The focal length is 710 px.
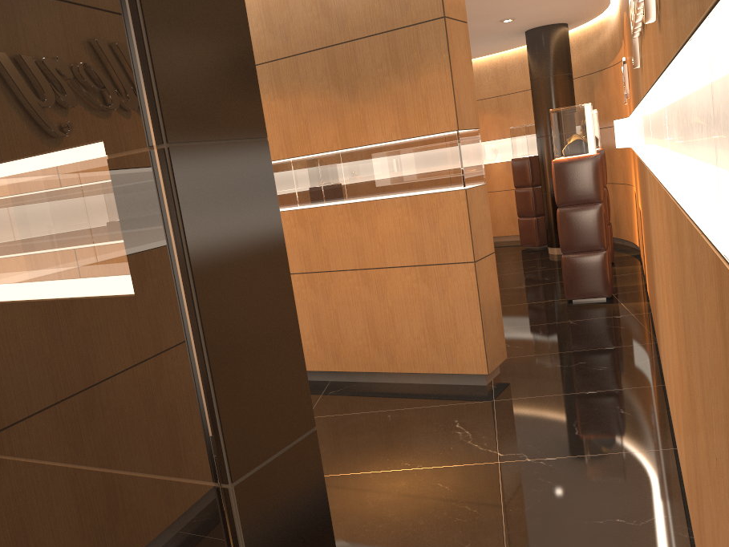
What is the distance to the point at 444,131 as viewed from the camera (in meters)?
4.92

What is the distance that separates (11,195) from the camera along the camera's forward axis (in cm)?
131

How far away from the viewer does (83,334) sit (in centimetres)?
144

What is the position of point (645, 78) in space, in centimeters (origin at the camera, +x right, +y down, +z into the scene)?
(139, -97, 353)

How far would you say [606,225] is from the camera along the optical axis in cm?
719

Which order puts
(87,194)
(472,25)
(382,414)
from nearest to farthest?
(87,194)
(382,414)
(472,25)

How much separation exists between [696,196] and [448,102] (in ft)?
11.3

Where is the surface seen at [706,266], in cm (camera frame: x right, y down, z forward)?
(71, -1, 147)

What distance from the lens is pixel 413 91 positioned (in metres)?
4.98

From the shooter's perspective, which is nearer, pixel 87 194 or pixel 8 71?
pixel 8 71

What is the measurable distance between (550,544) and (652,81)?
1.98 meters

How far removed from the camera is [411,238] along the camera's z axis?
17.1 ft

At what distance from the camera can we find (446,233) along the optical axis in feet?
16.6

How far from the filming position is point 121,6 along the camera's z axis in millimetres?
1652

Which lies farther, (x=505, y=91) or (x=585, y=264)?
(x=505, y=91)

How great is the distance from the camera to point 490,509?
339 cm

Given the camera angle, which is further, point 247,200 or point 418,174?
point 418,174

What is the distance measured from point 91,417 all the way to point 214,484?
49 centimetres

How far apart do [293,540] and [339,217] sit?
12.0 feet

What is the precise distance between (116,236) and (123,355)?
0.26 m

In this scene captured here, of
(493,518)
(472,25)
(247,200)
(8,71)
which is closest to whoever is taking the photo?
(8,71)

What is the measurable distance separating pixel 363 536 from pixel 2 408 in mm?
2387

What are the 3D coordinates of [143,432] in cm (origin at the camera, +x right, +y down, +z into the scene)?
(-49, 35, 158)
